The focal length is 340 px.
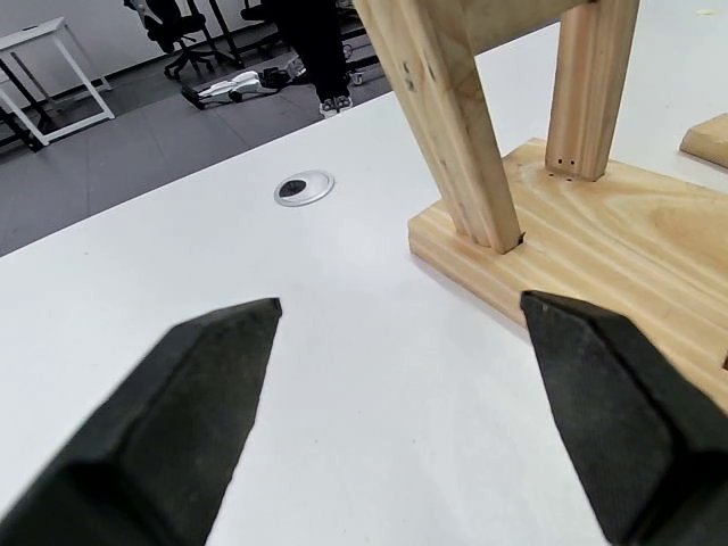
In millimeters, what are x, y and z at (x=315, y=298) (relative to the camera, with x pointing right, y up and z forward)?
(-44, -5, 247)

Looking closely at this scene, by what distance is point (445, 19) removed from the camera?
5.29 inches

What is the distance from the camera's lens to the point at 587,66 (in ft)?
0.646

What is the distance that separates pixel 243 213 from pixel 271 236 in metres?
0.053

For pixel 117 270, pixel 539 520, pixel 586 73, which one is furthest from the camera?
pixel 117 270

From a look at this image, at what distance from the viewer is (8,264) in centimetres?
33.2

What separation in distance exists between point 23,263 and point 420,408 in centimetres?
40.5

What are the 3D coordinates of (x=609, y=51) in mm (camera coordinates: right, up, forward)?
(127, 131, 187)

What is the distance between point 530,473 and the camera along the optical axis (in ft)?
0.510

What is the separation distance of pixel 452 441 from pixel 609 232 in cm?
15.1

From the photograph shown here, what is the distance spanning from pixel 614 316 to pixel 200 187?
0.410 m

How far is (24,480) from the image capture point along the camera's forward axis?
7.49 inches

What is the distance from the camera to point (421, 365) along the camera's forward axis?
0.198m

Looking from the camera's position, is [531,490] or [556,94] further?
[556,94]

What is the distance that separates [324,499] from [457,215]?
170 millimetres

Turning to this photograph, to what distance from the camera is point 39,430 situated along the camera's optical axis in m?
0.211

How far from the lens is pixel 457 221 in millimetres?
217

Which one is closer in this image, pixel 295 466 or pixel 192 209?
pixel 295 466

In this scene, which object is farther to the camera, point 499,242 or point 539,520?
point 499,242

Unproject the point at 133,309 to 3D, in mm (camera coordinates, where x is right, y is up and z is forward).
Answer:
(-191, -14, 270)

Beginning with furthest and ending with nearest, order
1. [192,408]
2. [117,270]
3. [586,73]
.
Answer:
[117,270], [586,73], [192,408]

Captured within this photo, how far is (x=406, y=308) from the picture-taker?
227 mm

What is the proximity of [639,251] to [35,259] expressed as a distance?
496mm
